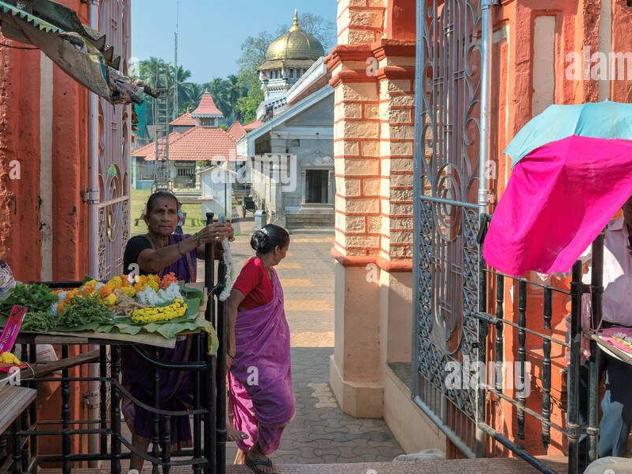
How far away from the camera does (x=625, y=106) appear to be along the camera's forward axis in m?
3.69

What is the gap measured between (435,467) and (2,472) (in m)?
2.65

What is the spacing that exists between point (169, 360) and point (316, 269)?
13.3 meters

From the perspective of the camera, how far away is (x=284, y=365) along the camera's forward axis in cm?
452

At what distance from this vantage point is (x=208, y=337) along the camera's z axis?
3.41m

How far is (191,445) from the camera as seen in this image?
434 cm

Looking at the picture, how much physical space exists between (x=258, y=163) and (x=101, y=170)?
22614 millimetres

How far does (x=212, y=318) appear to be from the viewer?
3.81 meters

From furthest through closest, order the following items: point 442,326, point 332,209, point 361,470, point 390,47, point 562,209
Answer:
point 332,209
point 390,47
point 442,326
point 361,470
point 562,209

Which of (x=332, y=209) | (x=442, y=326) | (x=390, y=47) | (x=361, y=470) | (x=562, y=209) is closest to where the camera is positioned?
(x=562, y=209)

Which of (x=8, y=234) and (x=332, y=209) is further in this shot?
(x=332, y=209)

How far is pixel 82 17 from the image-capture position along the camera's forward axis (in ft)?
15.0

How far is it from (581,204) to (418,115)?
3.08m

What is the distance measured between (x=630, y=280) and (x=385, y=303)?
3.45 meters

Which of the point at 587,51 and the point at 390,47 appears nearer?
the point at 587,51

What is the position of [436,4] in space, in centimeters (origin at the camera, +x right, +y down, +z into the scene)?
(104, -203, 582)

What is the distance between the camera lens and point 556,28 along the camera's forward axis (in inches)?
192

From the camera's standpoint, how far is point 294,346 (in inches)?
392

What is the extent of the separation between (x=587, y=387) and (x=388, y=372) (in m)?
3.61

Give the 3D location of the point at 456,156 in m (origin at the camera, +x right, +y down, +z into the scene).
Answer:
(1.23, -0.71, 5.96)

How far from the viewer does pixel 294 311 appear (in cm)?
1228

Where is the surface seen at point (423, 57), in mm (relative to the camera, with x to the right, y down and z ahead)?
(1004, -1701, 6316)

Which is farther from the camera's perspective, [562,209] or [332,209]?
[332,209]
